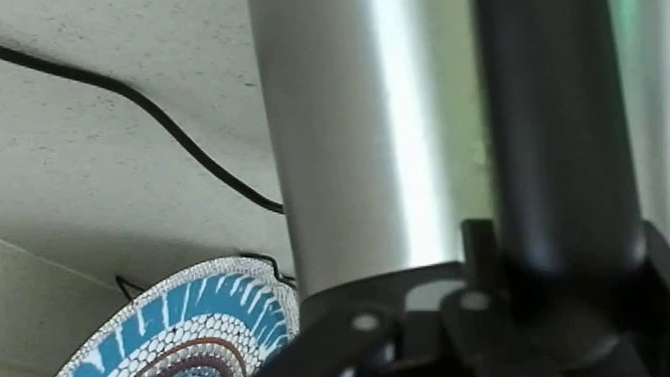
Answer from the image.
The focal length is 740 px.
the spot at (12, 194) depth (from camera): 0.607 m.
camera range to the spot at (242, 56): 0.433 m.
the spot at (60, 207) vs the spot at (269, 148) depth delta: 0.090 m.
